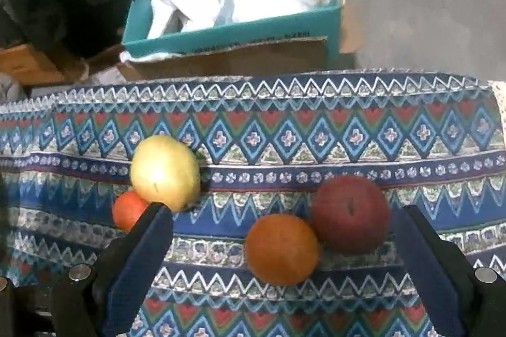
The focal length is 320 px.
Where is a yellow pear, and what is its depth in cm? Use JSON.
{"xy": [165, 171], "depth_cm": 26.7}
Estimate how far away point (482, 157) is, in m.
0.286
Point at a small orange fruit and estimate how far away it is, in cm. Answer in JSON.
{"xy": [130, 210], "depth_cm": 27.0}
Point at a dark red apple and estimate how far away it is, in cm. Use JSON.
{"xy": [351, 213], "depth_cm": 24.1}
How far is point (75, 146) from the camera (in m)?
0.340
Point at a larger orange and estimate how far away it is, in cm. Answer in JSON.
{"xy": [281, 249], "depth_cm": 23.9}
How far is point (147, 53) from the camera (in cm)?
47.0
